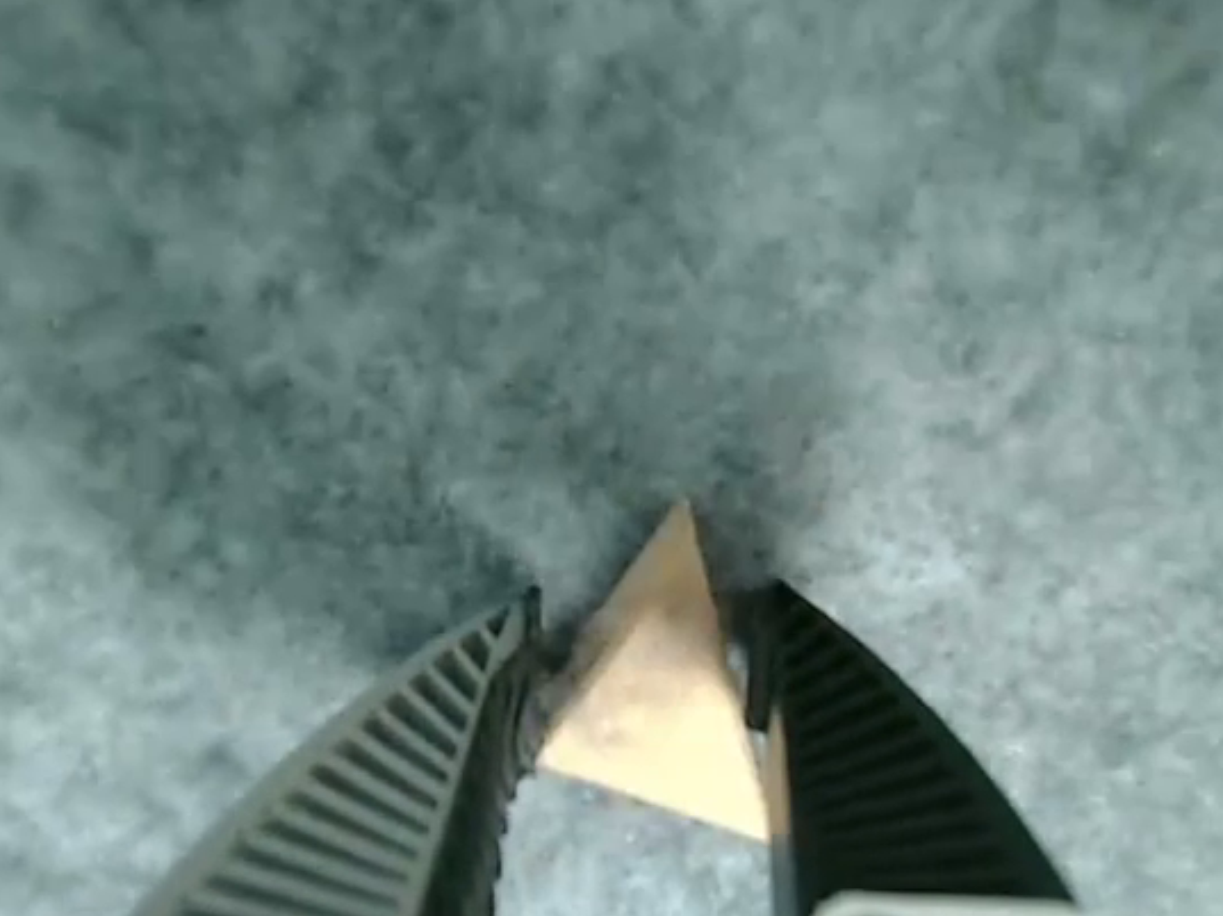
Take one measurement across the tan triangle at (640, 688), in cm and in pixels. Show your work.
Physical span ≈ 2.3 cm
Edge pixels: (547, 710), (733, 668)
Span in the image = sqrt((733 - 547)^2 + (710 - 668)^2) = 191 px
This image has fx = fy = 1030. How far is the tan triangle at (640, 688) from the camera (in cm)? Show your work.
Depth = focal length * physical span / span in the image = 1030 * 2.3 / 191 = 12.4 cm
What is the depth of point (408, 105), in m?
0.090
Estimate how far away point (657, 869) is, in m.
0.149
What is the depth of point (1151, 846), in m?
0.158
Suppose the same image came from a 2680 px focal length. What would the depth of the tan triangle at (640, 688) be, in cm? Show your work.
Depth = focal length * physical span / span in the image = 2680 * 2.3 / 191 = 32.3 cm
